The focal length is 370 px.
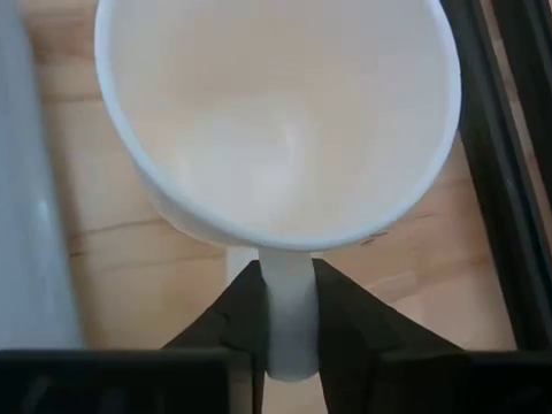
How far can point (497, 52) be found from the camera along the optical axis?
0.27m

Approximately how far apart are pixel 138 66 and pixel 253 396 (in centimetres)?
9.4

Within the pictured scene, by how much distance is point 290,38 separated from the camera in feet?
0.44

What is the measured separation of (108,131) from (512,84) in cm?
27.1

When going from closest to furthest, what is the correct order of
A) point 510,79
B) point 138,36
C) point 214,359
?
1. point 214,359
2. point 138,36
3. point 510,79

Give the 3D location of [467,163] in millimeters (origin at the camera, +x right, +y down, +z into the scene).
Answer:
(130, -29, 262)

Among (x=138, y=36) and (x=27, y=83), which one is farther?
(x=27, y=83)

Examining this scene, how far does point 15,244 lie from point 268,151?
4.56 inches

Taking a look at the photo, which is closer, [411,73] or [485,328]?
[411,73]

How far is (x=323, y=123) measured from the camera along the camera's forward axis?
145 mm

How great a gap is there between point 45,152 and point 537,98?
12.17 inches

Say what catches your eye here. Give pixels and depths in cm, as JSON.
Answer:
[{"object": "white mug", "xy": [278, 120], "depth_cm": 15.1}]

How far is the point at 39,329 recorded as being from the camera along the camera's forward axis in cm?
14.7

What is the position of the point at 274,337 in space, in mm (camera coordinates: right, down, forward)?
(-1, 31, 88)

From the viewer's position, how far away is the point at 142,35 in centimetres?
10.5

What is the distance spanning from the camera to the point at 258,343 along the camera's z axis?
64mm

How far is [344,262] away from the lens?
0.22 metres

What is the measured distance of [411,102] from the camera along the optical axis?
12.3 cm
